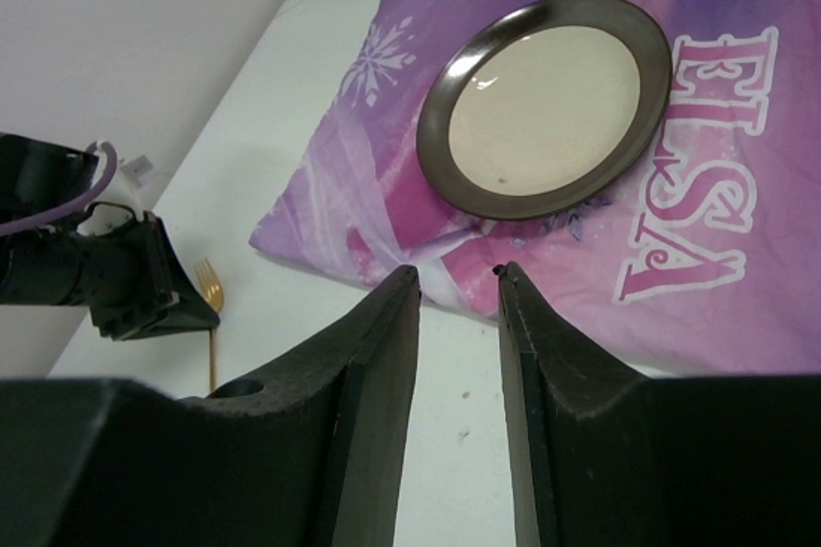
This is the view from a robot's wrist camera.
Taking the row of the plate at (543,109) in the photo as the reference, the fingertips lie below it.
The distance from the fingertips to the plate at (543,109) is 37 cm.
